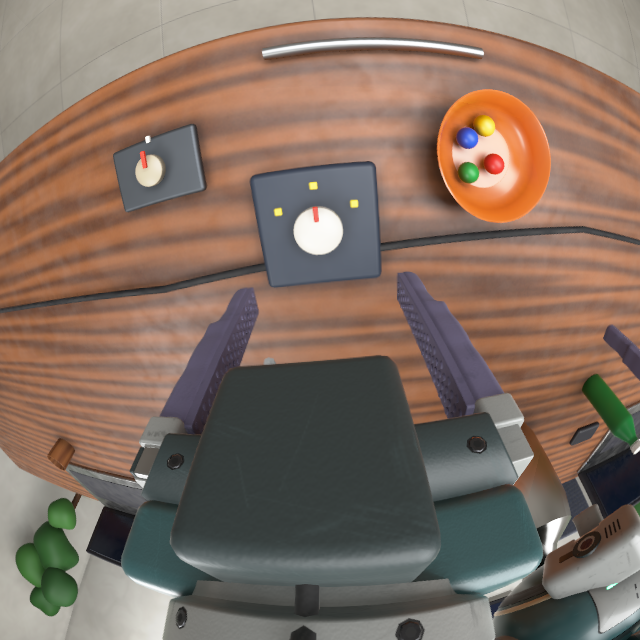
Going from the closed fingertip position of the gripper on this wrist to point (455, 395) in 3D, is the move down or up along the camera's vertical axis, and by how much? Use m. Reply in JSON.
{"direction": "down", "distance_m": 0.039}

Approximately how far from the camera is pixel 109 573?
6.545 feet

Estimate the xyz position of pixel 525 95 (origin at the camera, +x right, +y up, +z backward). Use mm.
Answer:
(291, 318, -263)

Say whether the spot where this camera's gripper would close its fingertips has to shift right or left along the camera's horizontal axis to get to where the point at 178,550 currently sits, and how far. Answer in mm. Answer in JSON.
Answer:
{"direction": "left", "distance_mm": 20}

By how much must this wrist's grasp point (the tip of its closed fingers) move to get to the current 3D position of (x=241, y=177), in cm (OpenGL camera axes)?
(-10.6, 17.0, -18.0)

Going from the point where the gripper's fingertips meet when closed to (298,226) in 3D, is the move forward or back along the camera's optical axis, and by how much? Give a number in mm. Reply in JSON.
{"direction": "forward", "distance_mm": 175}

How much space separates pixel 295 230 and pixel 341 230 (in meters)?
0.055

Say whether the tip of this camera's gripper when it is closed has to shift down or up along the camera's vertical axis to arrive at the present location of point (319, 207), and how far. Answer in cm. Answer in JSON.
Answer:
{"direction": "up", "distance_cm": 11.7}

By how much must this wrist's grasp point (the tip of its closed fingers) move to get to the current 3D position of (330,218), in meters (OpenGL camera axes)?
(0.009, 0.104, -0.169)

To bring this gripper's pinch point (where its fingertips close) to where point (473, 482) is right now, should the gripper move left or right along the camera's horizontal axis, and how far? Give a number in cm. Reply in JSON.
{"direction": "right", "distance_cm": 2.6}

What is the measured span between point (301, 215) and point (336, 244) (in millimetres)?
56

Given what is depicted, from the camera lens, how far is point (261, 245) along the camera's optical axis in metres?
0.383

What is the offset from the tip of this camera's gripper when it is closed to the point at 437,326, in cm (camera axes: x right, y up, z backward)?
(4.2, -1.8, 5.8)

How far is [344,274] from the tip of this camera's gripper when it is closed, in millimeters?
237

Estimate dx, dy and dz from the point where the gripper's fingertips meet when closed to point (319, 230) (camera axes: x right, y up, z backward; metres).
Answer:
(-0.004, 0.091, -0.175)

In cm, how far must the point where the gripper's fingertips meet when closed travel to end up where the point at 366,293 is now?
27.3

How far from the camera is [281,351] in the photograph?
1.604 feet

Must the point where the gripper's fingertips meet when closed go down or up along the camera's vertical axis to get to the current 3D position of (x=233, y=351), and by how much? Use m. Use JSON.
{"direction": "down", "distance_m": 0.029}

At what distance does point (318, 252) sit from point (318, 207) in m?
0.056

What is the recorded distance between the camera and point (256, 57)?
10.38 inches
